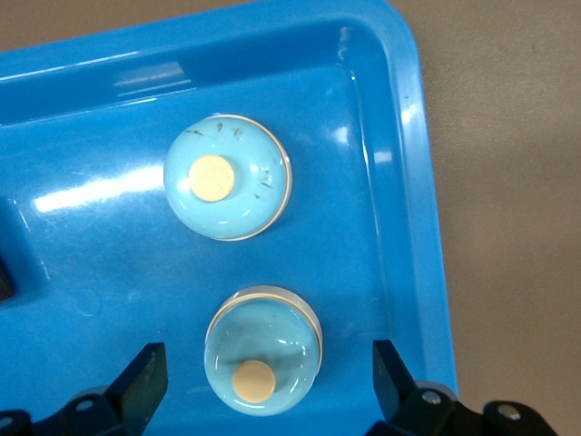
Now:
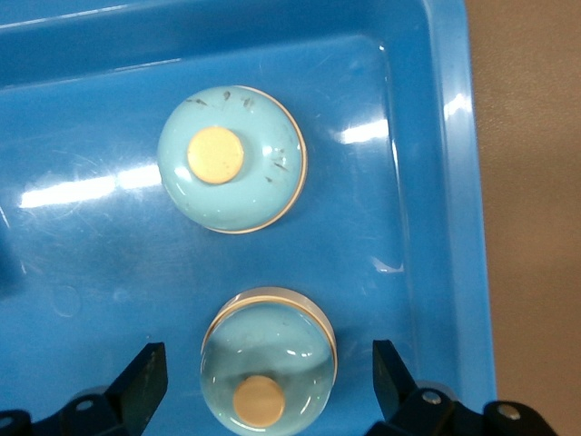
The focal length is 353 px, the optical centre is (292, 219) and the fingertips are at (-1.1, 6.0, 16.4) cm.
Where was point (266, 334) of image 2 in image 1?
[259, 326]
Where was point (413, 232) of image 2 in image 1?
[383, 234]
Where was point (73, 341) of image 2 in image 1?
[95, 337]
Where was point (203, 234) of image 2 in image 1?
[204, 241]
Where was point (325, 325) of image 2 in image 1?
[311, 317]
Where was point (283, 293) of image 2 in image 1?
[274, 291]
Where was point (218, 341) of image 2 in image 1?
[219, 333]
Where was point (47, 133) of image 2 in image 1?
[67, 158]
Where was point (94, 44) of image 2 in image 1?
[107, 83]
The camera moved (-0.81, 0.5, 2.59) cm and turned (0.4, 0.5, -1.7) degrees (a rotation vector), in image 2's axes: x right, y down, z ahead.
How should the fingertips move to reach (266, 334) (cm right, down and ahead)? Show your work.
Match in image 1: (259, 326)
Lens distortion: small
With the camera's turn undone = (259, 326) rotated by (-0.4, -0.5, 1.7) degrees = (253, 328)
Parallax in x = 253 - 266 = -13 px
Pixels from centre = 253 - 292 = -39 px
Depth = (focal length * move right - pixels from centre * move ahead) / parallax = (353 * (-0.81) - (-39) * 2.59) / (-13) = (-285.93 - (-101.01)) / (-13) = -184.92 / (-13) = 14.2 cm
Right of the camera = (x - centre x) * depth / focal length = (266 - 292) * 14.2 / 353 = -1.0 cm
Down from the camera = (y - centre y) * depth / focal length = (334 - 219) * 14.2 / 353 = 4.6 cm
Offset = (right, down, depth) - fingertips = (-1.0, 4.6, 14.2) - (-1.1, 6.0, 16.4) = (0.1, -1.4, -2.2) cm
Between the fingers? maybe
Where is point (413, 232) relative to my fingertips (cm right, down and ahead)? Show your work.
Match in image 1: (383, 234)
Lens distortion: small
With the camera's turn undone = (383, 234) rotated by (-0.4, -0.5, 1.7) degrees = (379, 239)
Parallax in x = 379 - 413 = -34 px
Pixels from centre = 379 - 292 = 87 px
Depth = (focal length * move right - pixels from centre * move ahead) / parallax = (353 * (-0.81) - 87 * 2.59) / (-34) = (-285.93 - 225.33) / (-34) = -511.26 / (-34) = 15.0 cm
Right of the camera = (x - centre x) * depth / focal length = (413 - 292) * 15.0 / 353 = 5.1 cm
Down from the camera = (y - centre y) * depth / focal length = (232 - 219) * 15.0 / 353 = 0.6 cm
Offset = (right, down, depth) - fingertips = (5.1, 0.6, 15.0) - (-1.1, 6.0, 16.4) = (6.2, -5.4, -1.4) cm
Between the fingers? no
